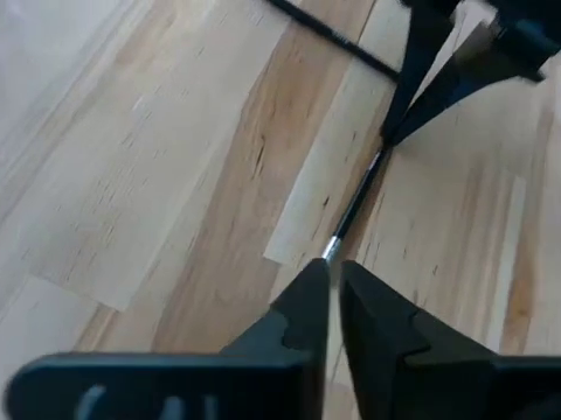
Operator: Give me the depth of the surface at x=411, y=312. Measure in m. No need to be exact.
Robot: 0.07 metres
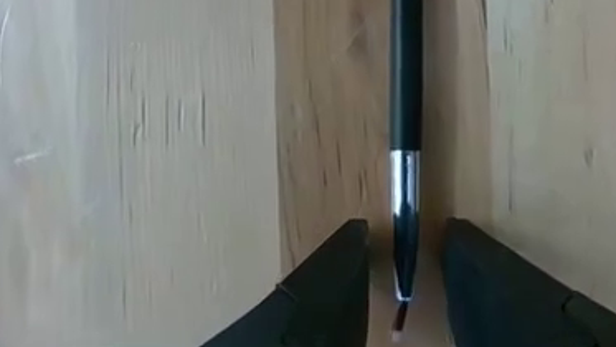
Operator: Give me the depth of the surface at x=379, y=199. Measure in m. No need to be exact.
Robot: 0.09 metres
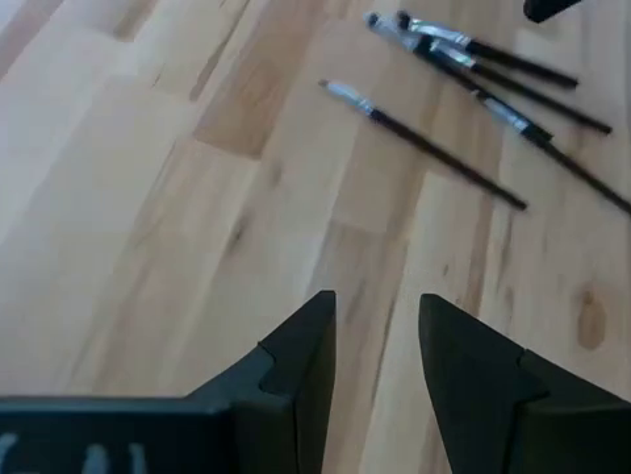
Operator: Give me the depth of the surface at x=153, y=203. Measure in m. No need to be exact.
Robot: 0.21 metres
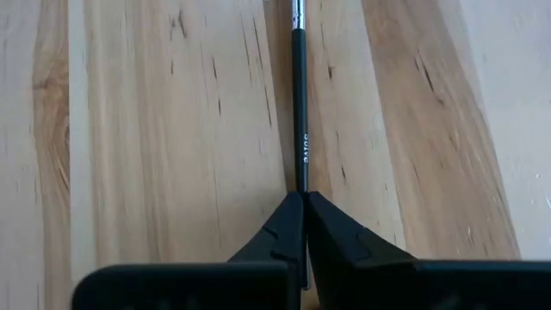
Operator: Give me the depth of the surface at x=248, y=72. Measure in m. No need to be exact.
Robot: 0.09 metres
